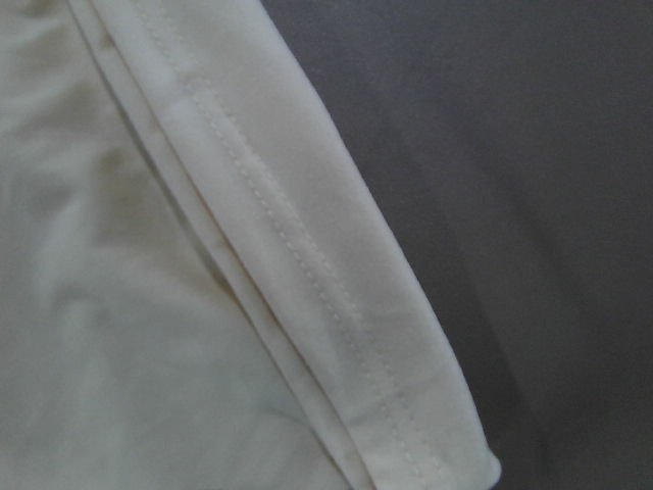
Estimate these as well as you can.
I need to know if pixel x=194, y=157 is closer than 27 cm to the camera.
Yes.

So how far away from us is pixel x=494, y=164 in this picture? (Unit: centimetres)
Roughly 15.5 cm from the viewpoint.

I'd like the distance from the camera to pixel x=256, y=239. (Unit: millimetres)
Approximately 136 mm.

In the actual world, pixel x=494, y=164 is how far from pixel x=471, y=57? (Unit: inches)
Roughly 1.5 in in a straight line.

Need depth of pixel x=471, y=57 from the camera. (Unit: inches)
Estimated at 6.2 in.

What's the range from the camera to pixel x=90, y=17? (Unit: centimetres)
Its depth is about 14.8 cm.

